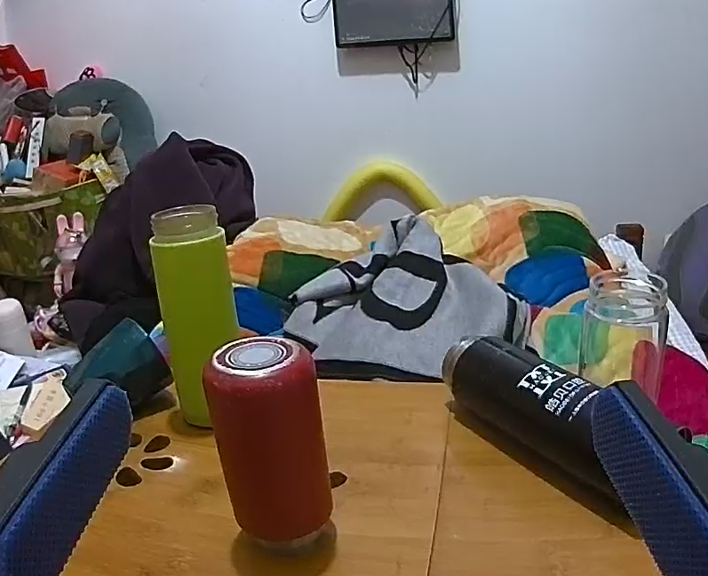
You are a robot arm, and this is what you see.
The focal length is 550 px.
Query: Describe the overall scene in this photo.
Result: Several bottles are on a wooden tabletop, some standing and one lying on its side, with gripper fingers visible at the lower edges. Behind the table are a patchwork quilt and a piece of fabric with dark markings. A pile of assorted belongings sits to the left, and a dark device hangs on the pale wall.
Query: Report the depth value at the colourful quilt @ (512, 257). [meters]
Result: about 1.006 m
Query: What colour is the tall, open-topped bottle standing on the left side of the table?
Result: The tall bottle on the left is lime green.
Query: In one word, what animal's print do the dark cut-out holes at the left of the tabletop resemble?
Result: Paw
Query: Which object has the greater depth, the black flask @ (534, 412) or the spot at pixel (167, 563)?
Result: the black flask @ (534, 412)
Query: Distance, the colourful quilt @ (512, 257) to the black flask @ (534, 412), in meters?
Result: about 0.684 m
